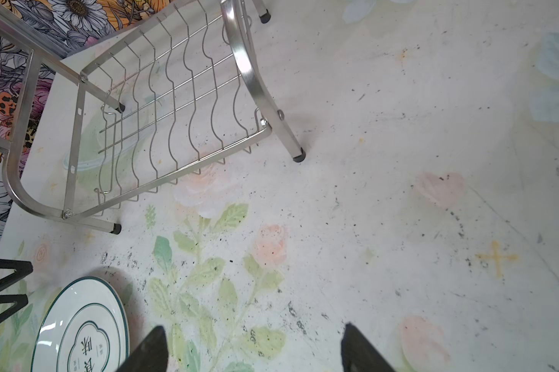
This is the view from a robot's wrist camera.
- I want to touch the white plate at pixel column 81, row 348. How should I move, in my own frame? No need to be exact.
- left by 253 millimeters, down by 276 millimeters and forward by 184 millimeters
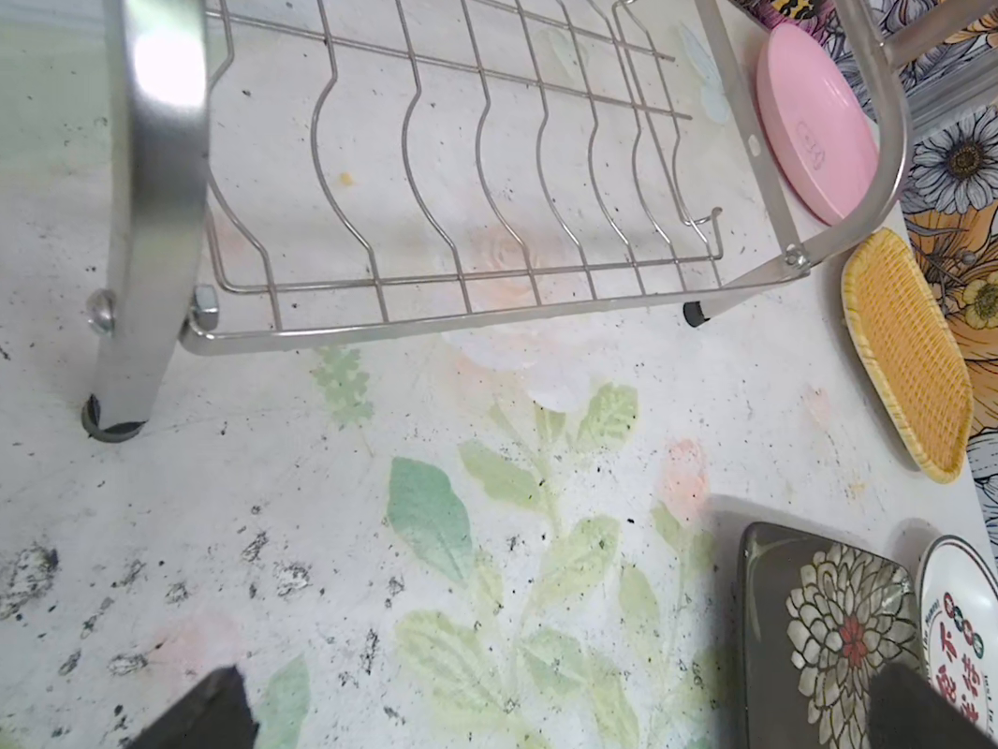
- I want to touch the rack at pixel column 464, row 162. How should I move, in my own frame? No need to be exact.
- left by 46 millimeters, up by 24 millimeters and forward by 257 millimeters
